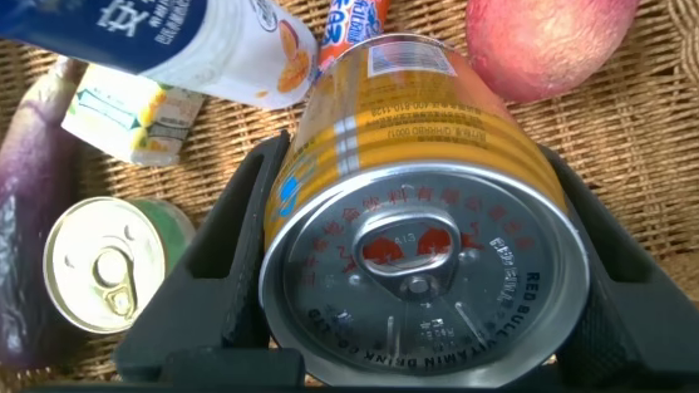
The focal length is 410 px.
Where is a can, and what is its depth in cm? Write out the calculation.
Pixel: (118, 240)
Opposite edges: (64, 315), (147, 199)
Size in the image = sqrt((147 - 64)^2 + (315 - 199)^2) = 143 px
Real size ≈ 6.9 cm
Depth = focal length * real size / size in the image = 410 * 6.9 / 143 = 19.8 cm
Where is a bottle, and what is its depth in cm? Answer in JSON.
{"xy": [138, 5], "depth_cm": 10.4}
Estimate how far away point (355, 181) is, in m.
0.074
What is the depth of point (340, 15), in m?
0.197
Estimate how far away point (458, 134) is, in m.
0.080
